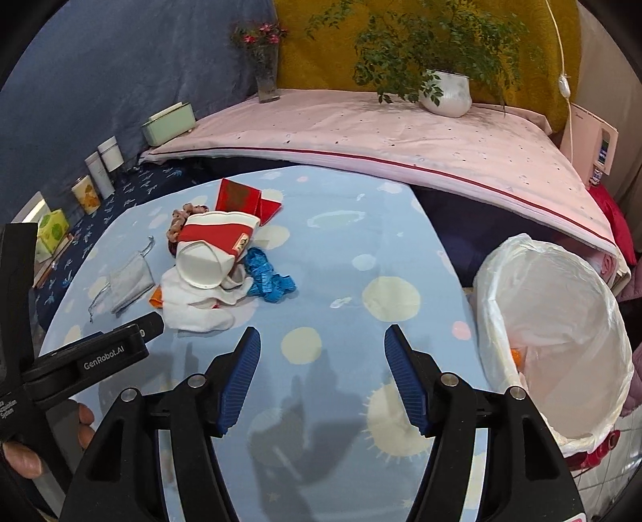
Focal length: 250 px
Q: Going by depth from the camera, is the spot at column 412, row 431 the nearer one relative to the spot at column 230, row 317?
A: yep
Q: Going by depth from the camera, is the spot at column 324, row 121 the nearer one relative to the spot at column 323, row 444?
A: nope
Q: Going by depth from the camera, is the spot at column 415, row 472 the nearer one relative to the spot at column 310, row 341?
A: yep
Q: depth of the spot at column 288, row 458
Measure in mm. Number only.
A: 138
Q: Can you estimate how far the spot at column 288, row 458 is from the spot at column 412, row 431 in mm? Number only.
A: 90
